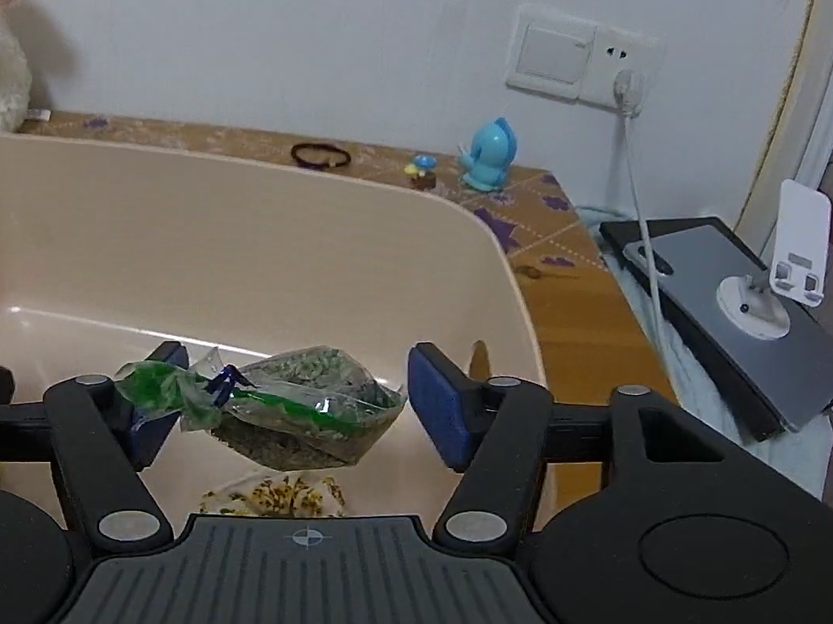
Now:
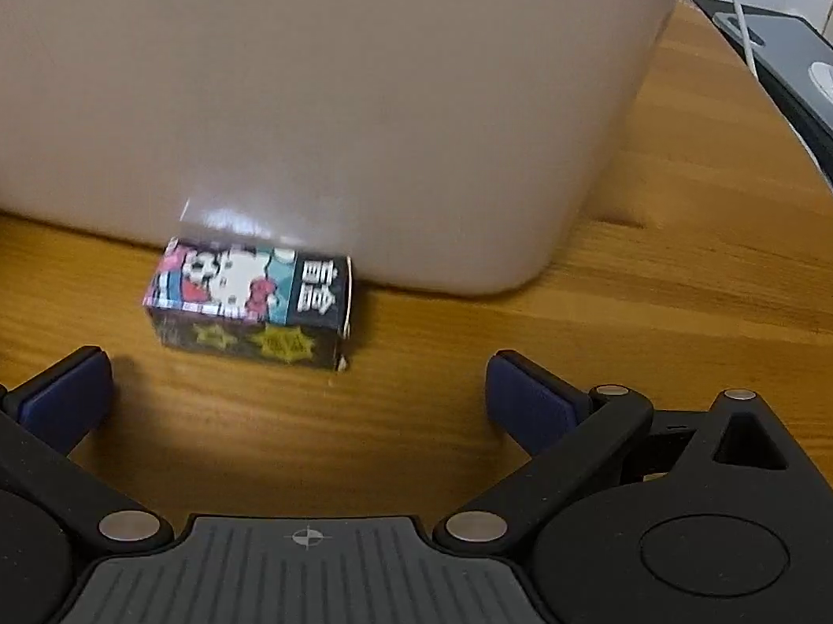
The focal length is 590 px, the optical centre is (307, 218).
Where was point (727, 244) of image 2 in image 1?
hidden
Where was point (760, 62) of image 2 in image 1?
[664, 293]
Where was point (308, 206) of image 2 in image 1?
out of view
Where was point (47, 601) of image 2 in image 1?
on the gripper
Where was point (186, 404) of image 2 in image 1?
out of view
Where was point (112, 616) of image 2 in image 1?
on the gripper
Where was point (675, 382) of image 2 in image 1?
out of view
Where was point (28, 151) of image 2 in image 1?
hidden
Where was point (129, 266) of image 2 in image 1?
out of view
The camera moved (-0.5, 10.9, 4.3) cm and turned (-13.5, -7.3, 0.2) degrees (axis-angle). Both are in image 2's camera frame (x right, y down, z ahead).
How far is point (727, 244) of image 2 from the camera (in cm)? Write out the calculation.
In image 1: hidden, so can't triangulate
Estimated depth: about 19.4 cm
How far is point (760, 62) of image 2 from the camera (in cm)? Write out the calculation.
In image 1: (664, 293)
Lens distortion: too large to triangulate
Estimated depth: about 41.5 cm
